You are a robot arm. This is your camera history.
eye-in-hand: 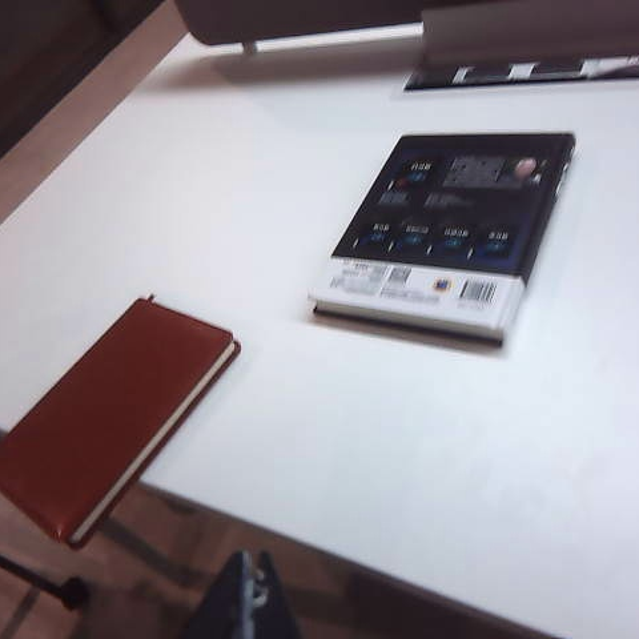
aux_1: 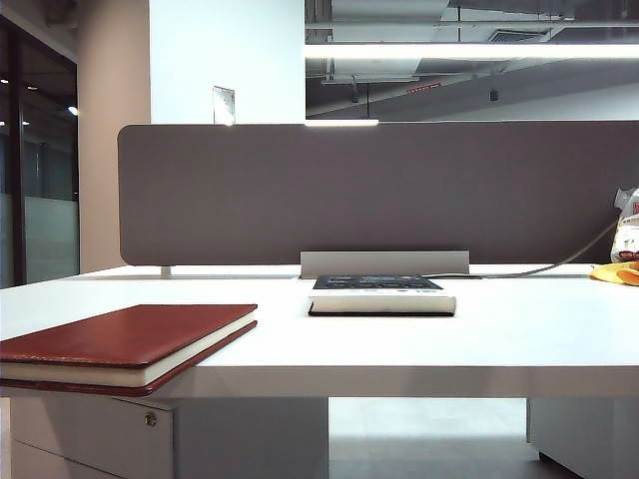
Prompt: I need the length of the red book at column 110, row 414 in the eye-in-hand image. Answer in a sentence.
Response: In the real world, the longest dimension of the red book at column 110, row 414 in the eye-in-hand image is about 21.5 centimetres.

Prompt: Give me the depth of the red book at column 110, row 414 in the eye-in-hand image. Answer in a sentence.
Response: The distance from the camera to the red book at column 110, row 414 in the eye-in-hand image is 53.2 centimetres.

